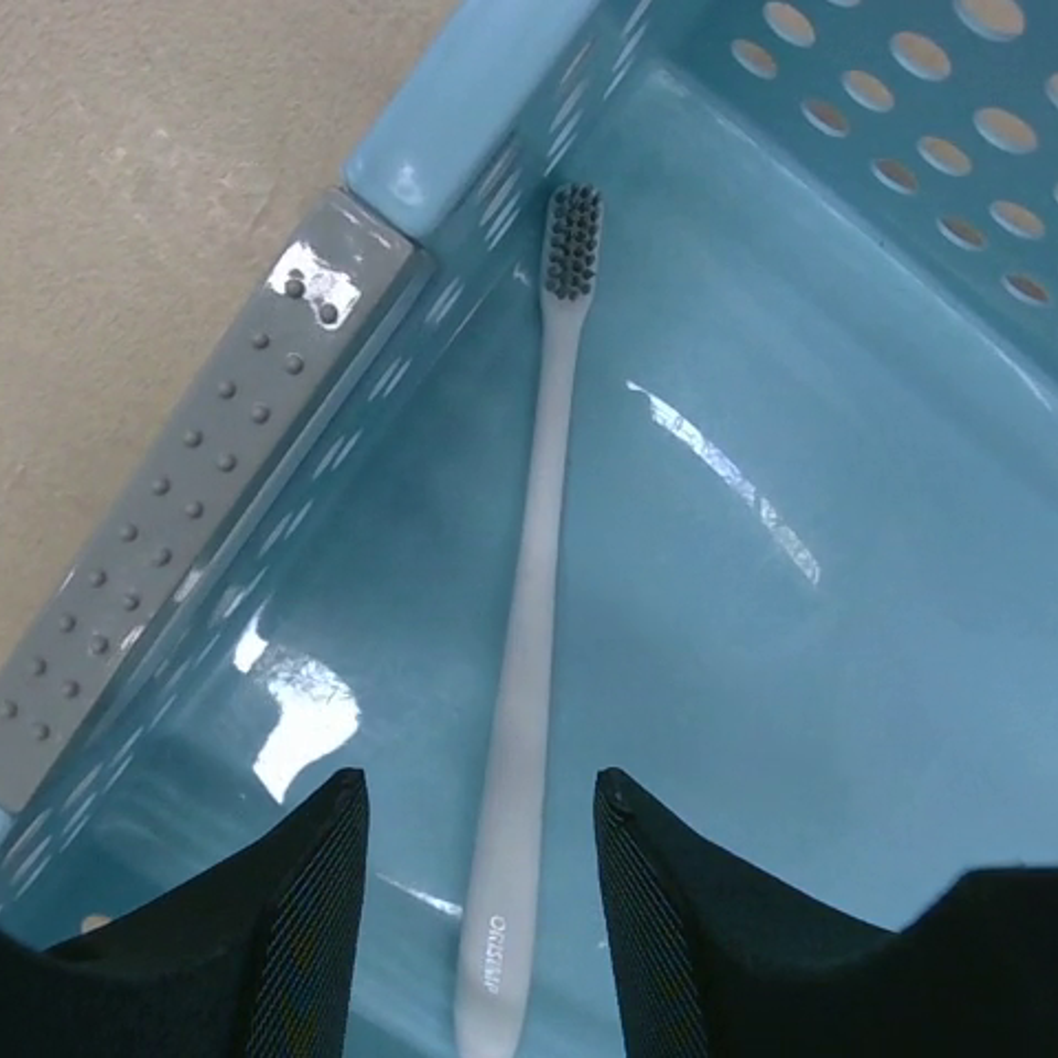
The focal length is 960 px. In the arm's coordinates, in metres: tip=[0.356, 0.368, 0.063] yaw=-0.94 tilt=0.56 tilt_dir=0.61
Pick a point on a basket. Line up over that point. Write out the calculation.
Basket: pixel (990, 560)
Spot straight below the gripper: (480, 678)
Offset right in the picture ≈ 0.102 m
Offset up in the picture ≈ 0.024 m
Picture right, in the arm's axes = (cos(yaw), sin(yaw)) = (cos(-0.94), sin(-0.94)) = (0.590, -0.808)
Picture up, in the arm's axes = (-sin(yaw), cos(yaw)) = (0.808, 0.590)
Move = offset right × picture right + offset up × picture up = 0.102 × (0.590, -0.808) + 0.024 × (0.808, 0.590) = (0.080, -0.068) m
Goal = tip + move = (0.356, 0.368) + (0.080, -0.068) = (0.436, 0.300) m
Distance to move = √(0.080² + (-0.068)²) = 0.105 m
Lined up already (within 0.02 m)? 0.105 ≥ 0.02, so no
